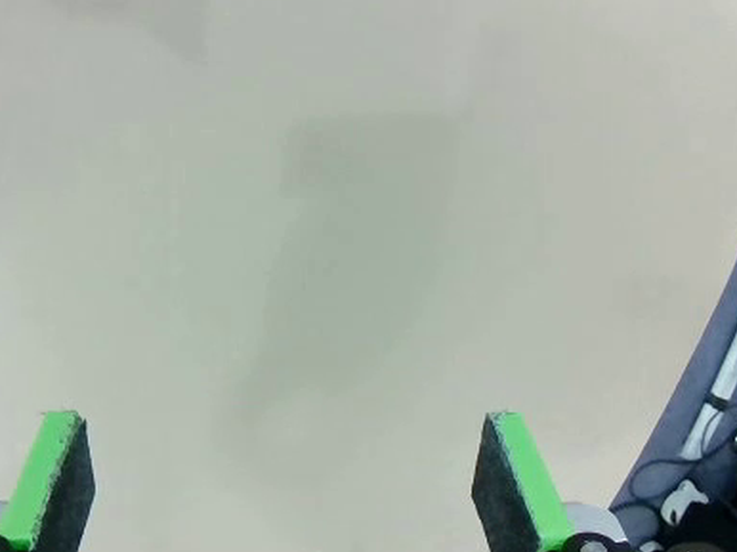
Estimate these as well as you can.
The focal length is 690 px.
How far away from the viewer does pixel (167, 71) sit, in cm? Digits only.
28.8

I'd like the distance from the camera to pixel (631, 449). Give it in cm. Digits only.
40.0

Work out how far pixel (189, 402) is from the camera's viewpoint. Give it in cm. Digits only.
32.9

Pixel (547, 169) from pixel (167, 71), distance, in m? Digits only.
0.191

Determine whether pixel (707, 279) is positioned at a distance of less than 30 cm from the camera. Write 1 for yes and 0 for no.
0

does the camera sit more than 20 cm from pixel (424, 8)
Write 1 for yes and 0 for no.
1

